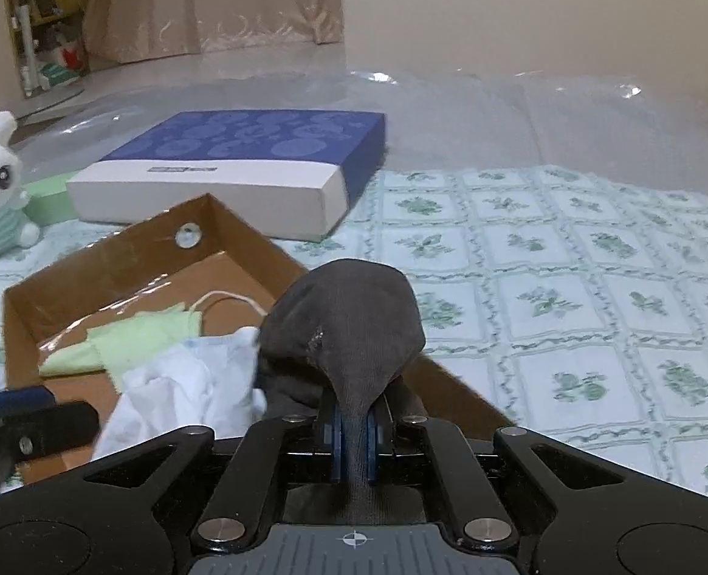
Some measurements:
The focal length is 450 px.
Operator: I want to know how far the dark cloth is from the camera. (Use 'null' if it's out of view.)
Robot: around 14.0 cm
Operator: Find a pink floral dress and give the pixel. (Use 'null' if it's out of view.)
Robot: null
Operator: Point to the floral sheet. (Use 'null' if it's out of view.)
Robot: (629, 307)
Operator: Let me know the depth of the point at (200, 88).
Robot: around 101.7 cm
